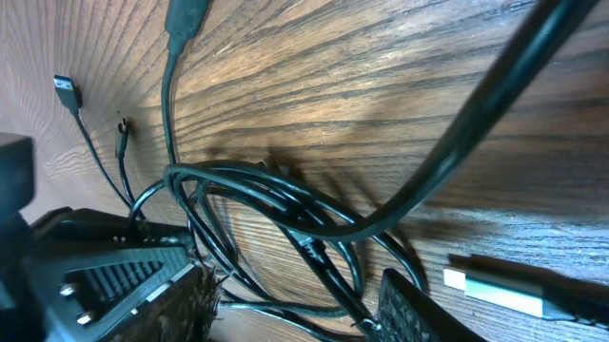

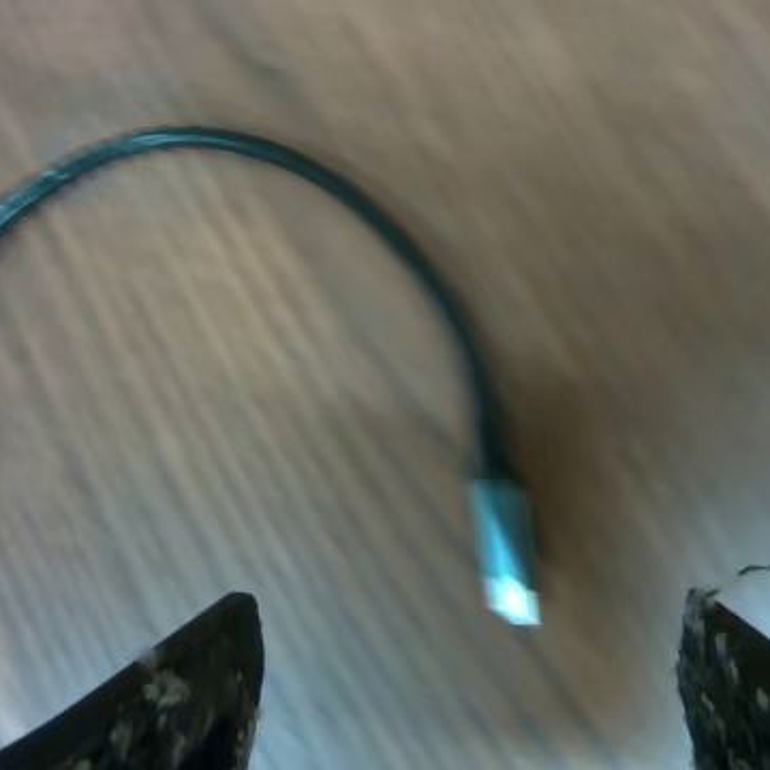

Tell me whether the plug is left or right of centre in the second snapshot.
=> right
